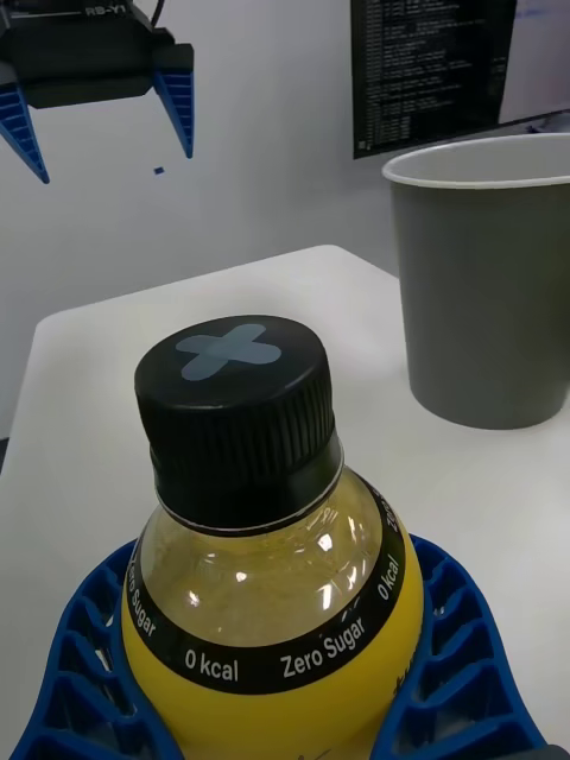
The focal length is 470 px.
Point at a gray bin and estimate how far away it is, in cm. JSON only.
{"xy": [486, 286], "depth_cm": 35.9}
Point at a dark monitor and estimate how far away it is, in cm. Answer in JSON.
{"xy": [435, 71], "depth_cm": 142.9}
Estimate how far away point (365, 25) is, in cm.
127.8
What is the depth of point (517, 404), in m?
0.422
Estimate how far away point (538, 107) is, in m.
1.626
